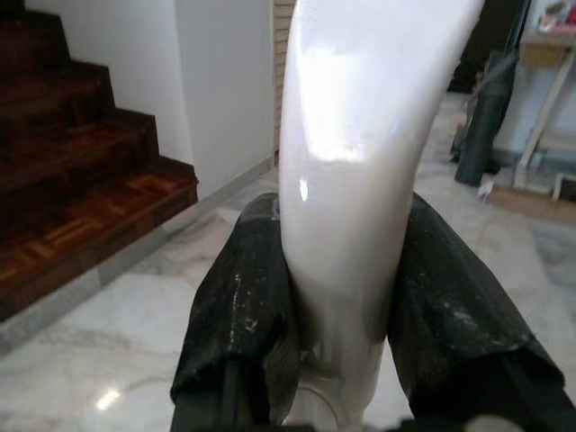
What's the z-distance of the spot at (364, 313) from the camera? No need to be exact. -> 6 cm
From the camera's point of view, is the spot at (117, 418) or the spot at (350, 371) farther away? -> The spot at (117, 418)
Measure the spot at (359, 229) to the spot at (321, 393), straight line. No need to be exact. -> 4 cm
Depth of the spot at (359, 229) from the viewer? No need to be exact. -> 6 cm
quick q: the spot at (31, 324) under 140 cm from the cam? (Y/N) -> Y
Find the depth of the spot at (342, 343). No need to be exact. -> 7 cm
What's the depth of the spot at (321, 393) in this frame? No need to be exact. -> 8 cm
